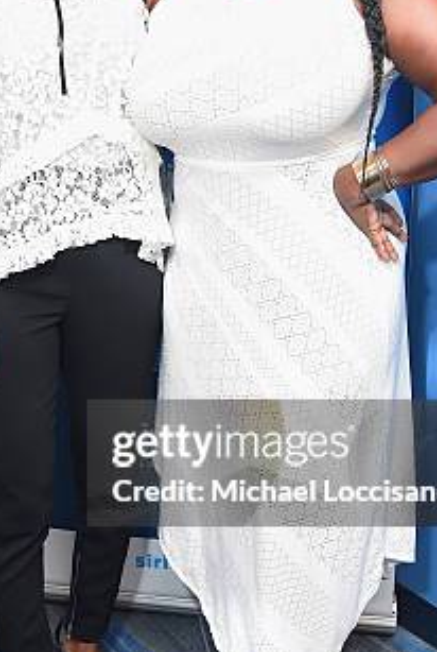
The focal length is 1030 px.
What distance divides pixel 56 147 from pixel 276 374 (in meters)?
0.50

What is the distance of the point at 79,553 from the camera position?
2.06 m

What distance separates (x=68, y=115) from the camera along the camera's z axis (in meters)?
1.61

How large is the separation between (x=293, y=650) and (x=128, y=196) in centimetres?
80

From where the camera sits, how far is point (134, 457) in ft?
6.63

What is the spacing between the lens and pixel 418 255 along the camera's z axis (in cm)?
221

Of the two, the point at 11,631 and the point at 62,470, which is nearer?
the point at 11,631

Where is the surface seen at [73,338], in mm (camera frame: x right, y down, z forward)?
(-249, 21, 1763)

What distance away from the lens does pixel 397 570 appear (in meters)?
2.41

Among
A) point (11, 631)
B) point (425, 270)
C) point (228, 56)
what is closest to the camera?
point (228, 56)

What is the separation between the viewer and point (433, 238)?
85.2 inches

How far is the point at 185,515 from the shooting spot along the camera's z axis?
74.4 inches

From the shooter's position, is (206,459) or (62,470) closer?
(206,459)

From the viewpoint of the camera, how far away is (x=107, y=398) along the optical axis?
1.83 m

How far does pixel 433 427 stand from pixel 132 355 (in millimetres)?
794

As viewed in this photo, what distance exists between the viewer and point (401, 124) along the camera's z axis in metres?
2.04

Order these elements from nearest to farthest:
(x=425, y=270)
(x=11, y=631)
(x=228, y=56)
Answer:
(x=228, y=56) → (x=11, y=631) → (x=425, y=270)

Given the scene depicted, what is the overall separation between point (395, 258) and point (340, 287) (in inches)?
4.1

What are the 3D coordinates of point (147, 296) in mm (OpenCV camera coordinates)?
(-121, -51, 1743)

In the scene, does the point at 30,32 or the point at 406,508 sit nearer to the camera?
the point at 30,32

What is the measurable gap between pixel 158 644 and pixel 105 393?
78cm

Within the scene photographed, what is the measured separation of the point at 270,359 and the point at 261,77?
1.47 feet

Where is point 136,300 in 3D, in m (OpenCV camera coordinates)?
(-0.14, -0.04, 1.74)
